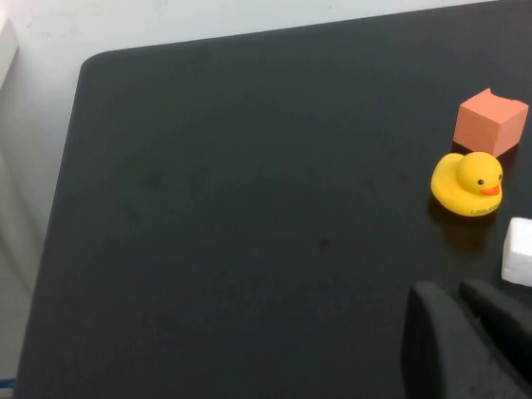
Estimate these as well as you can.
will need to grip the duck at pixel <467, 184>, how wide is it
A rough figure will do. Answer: 5cm.
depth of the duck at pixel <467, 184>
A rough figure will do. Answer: 43cm.
